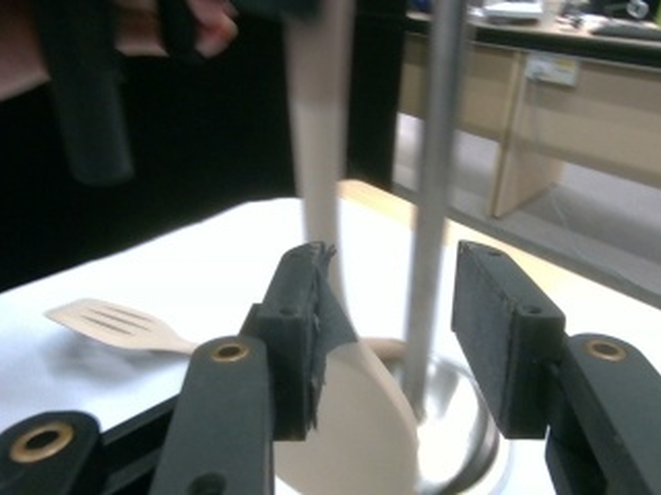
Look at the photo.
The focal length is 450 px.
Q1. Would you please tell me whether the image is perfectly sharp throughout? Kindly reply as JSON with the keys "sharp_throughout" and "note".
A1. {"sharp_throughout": false, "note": "Parts of the image look blurry, including the upright utensil handles."}

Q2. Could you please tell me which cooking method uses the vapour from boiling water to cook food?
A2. Steaming

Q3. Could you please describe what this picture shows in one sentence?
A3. A dark two-fingered gripper is in front of kitchen utensils, including a beige one and a shiny metal one, above a white surface where a slotted beige spatula lies, with a desk in the background.

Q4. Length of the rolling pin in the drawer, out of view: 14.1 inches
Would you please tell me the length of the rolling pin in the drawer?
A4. The rolling pin in the drawer is 14.1 inches long.

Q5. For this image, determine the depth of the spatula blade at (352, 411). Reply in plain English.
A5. 0.6ft from the camera.

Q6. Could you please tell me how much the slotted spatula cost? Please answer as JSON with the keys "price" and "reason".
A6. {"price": null, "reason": "The price can't be told from the photo."}

